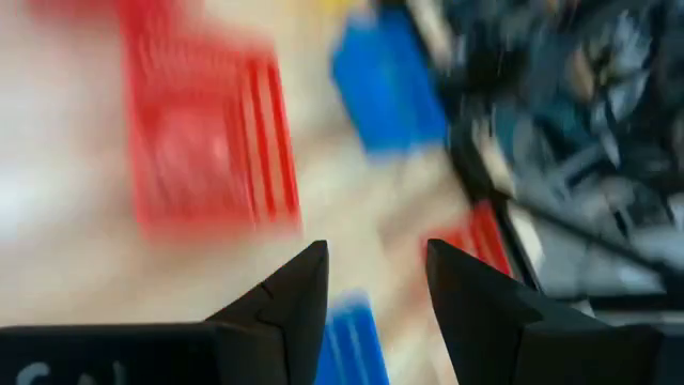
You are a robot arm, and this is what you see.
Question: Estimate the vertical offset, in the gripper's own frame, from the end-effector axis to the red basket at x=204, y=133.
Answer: 0.005 m up.

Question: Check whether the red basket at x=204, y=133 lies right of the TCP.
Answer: No.

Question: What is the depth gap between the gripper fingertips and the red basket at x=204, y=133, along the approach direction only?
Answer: 0.202 m.

